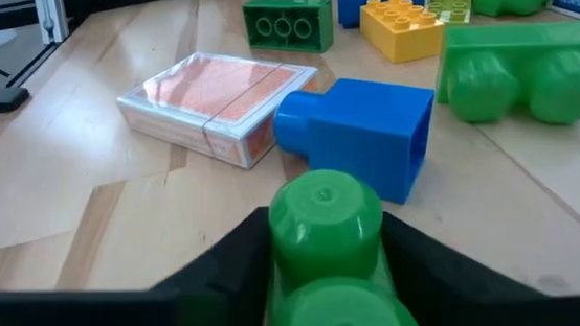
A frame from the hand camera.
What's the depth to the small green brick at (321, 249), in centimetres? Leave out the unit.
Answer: 7.7
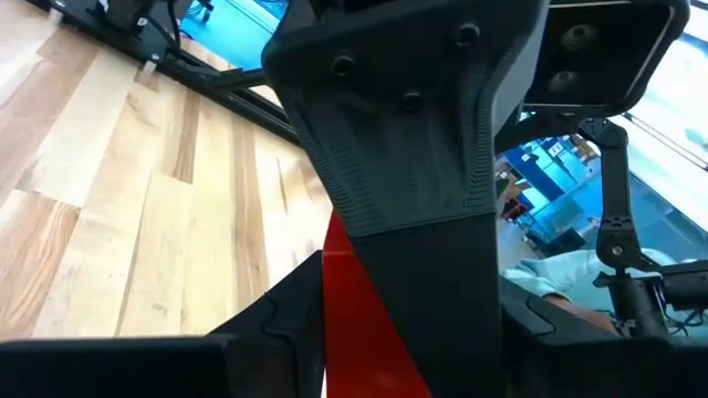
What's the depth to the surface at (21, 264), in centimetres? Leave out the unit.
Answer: 23.6
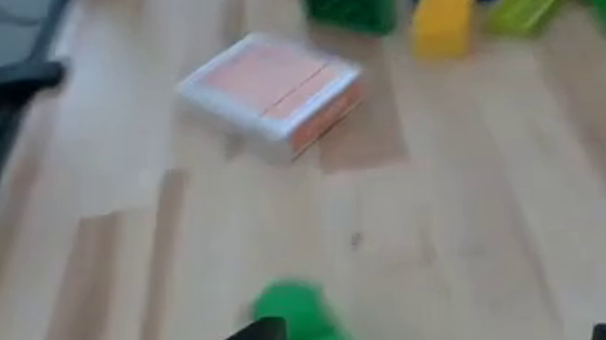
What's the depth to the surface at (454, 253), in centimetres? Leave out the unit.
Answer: 27.0
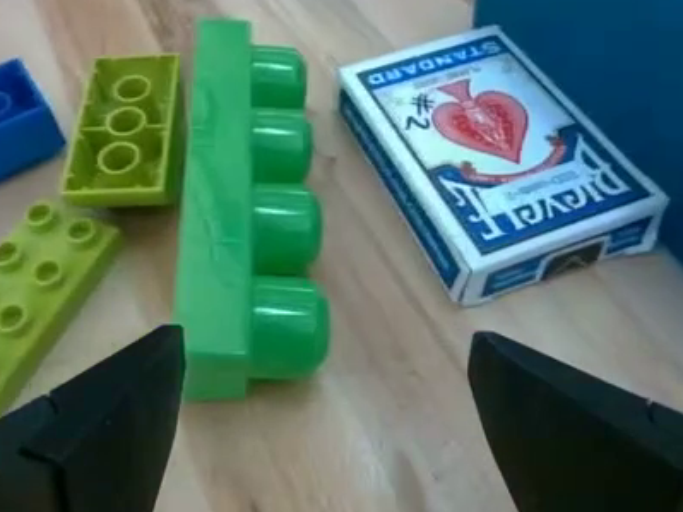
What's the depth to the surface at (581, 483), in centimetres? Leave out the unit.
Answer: 7.8
